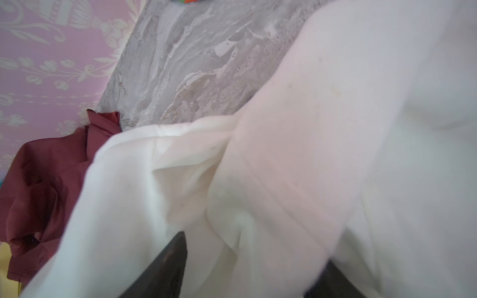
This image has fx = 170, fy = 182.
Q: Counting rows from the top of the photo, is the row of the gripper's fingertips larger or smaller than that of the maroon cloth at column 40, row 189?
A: larger
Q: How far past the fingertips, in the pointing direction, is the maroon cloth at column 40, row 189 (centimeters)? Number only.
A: 18.7
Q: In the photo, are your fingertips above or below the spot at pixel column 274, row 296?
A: above
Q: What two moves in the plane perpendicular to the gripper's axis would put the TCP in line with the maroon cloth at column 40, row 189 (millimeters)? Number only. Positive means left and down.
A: [369, 123]
